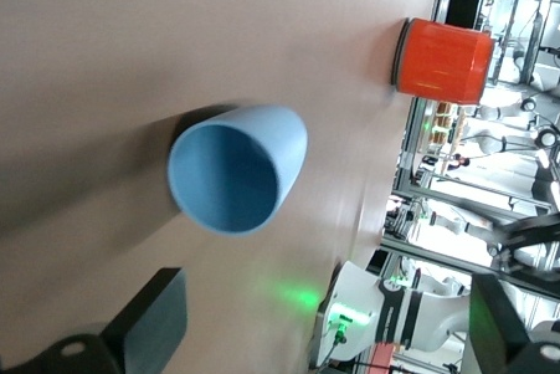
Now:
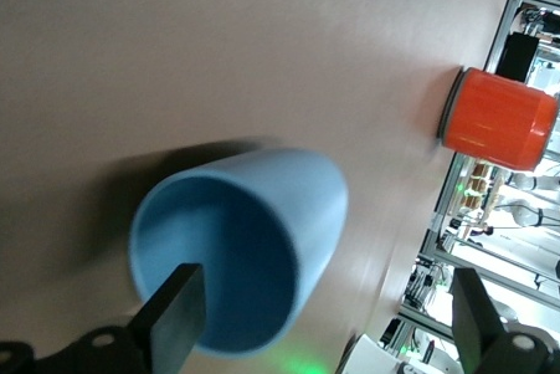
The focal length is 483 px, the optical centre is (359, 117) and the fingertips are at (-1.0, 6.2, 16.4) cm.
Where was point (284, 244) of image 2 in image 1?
[273, 170]
